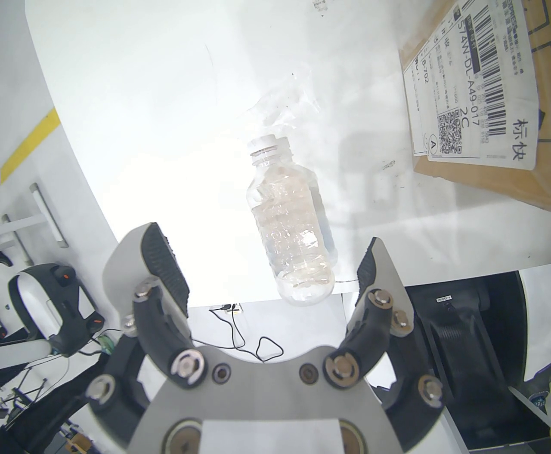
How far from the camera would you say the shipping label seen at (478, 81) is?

88 mm, roughly.

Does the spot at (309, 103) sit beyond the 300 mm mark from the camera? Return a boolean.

False

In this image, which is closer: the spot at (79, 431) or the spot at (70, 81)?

I'd say the spot at (70, 81).

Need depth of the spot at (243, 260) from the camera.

300 mm or so.

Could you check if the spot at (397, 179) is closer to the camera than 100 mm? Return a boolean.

False

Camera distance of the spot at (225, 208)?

I'd say 280 mm.

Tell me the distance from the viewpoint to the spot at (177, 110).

That's 250 mm.

